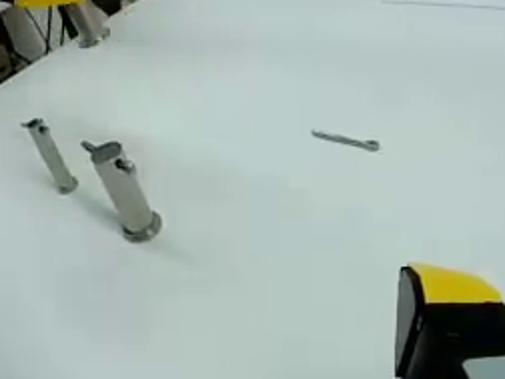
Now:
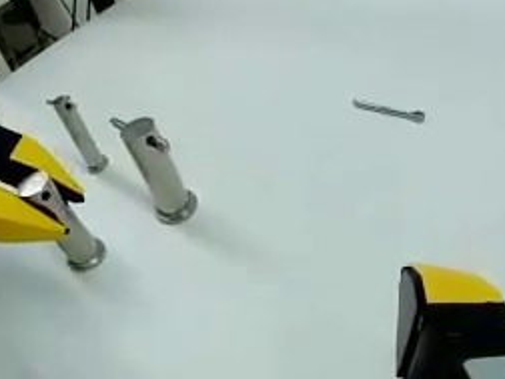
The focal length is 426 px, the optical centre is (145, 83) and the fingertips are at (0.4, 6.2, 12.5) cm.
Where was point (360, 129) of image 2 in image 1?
[321, 156]
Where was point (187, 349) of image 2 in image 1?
[153, 357]
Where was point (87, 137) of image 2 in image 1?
[58, 159]
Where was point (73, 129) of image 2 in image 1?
[45, 151]
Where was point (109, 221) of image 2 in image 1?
[76, 238]
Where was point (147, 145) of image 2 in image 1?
[115, 167]
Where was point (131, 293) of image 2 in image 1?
[100, 307]
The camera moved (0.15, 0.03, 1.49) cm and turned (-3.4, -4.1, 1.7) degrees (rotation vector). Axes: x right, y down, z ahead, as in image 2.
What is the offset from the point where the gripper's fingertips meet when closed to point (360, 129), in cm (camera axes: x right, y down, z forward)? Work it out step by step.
In image 1: (321, 156)
Lens distortion: too large to triangulate
Depth ~ 24.5 cm
Right of the camera ~ 13.7 cm
Down from the camera ~ 2.9 cm
From the fingertips = (right, down, depth) - fingertips = (13.7, 2.9, 24.5) - (0.4, 6.2, 12.5) = (13.3, -3.3, 12.0) cm
Between the fingers? no
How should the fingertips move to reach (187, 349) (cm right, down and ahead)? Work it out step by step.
In image 1: (153, 357)
Lens distortion: too large to triangulate
Depth ~ 16.7 cm
Right of the camera ~ 1.9 cm
Down from the camera ~ 12.2 cm
From the fingertips = (right, down, depth) - fingertips = (1.9, 12.2, 16.7) - (0.4, 6.2, 12.5) = (1.5, 6.0, 4.2) cm
Between the fingers? no
